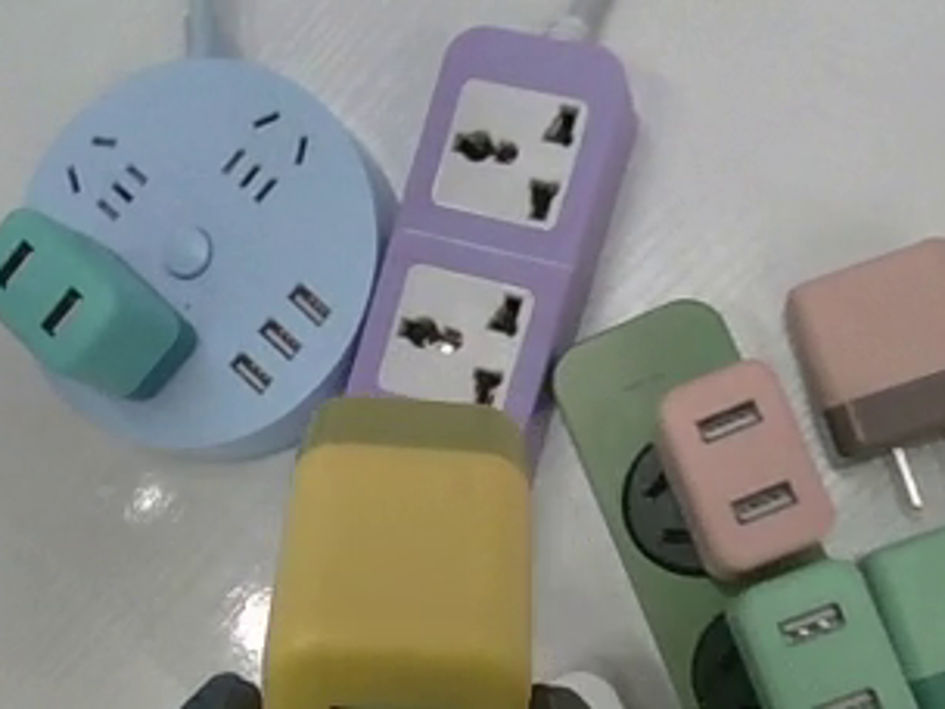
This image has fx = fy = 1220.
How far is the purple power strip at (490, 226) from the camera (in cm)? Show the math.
Physical size: about 5.1 cm
Edges: (405, 200), (595, 258)
Apparent size = sqrt((595 - 405)^2 + (258 - 200)^2) = 199 px
Distance = focal length * physical size / apparent size = 1220 * 5.1 / 199 = 31.3 cm
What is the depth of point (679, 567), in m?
0.296
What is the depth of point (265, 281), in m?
0.326
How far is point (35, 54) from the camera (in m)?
0.376
